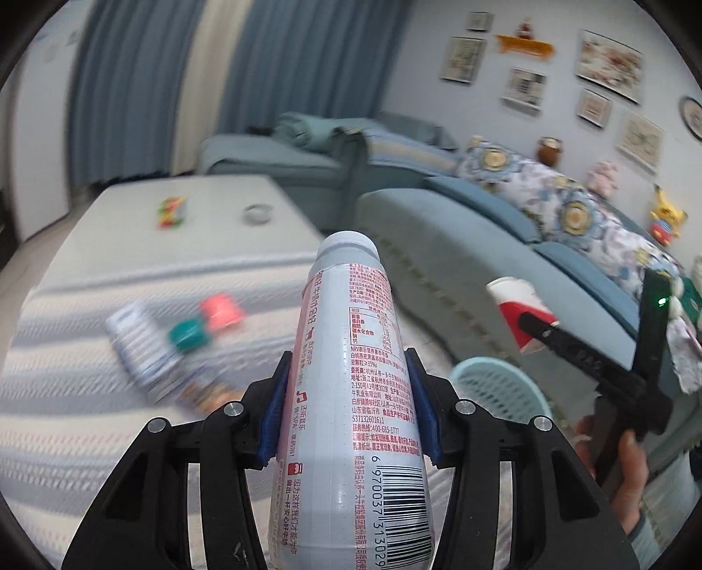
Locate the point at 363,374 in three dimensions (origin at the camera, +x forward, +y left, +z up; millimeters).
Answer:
(85, -4, -27)

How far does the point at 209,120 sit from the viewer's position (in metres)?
1.531

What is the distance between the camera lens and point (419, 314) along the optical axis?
3.412ft

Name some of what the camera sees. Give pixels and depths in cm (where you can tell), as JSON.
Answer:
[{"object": "striped tablecloth", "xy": [88, 316]}, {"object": "grey-and-pink bottle", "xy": [351, 395], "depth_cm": 7.8}]

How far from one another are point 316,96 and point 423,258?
70.84 inches

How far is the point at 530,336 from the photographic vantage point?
19.6cm

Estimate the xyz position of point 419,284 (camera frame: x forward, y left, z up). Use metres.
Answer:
(1.013, -0.260, 0.022)

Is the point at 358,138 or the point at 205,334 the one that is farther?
the point at 358,138

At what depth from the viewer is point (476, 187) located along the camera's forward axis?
121.1 centimetres

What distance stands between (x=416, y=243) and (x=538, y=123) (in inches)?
49.05

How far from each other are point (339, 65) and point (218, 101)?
1055 millimetres

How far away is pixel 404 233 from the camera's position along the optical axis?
1052 millimetres

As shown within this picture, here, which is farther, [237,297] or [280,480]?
[237,297]

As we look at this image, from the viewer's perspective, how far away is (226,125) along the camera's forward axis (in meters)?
1.624

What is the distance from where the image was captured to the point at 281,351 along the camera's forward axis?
34.1 centimetres

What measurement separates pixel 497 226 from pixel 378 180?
1.946ft

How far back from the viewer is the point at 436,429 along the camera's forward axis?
0.233ft

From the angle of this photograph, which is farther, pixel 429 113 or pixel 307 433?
pixel 429 113
